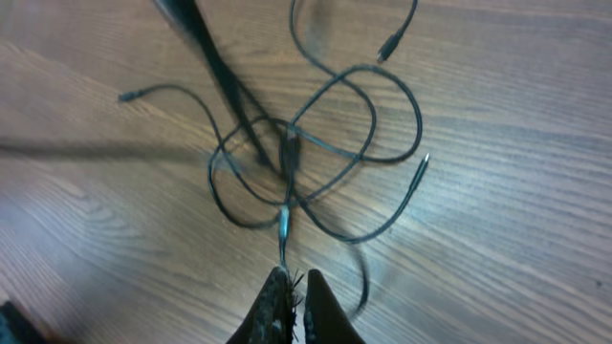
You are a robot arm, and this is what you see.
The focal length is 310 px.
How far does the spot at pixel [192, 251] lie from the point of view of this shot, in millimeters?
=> 374 mm
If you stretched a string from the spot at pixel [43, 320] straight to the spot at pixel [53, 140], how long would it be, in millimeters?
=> 279 mm
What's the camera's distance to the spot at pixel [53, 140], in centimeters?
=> 51.4 cm
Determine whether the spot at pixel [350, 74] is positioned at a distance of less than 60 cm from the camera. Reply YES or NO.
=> YES
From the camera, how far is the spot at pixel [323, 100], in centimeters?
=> 34.8 cm
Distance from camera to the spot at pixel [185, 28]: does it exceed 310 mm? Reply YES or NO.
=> YES
